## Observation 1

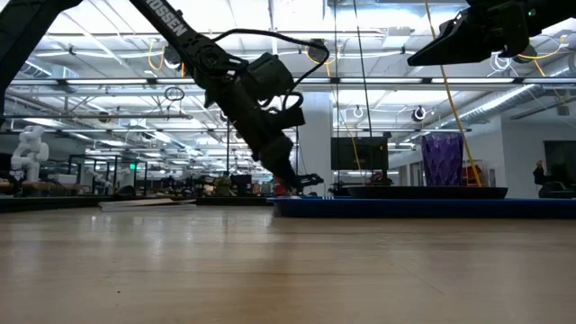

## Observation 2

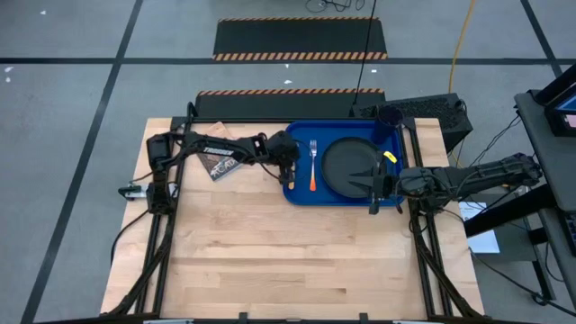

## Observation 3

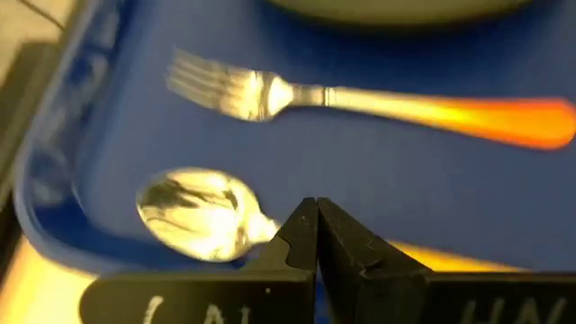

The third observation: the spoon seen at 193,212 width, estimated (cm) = 5.0
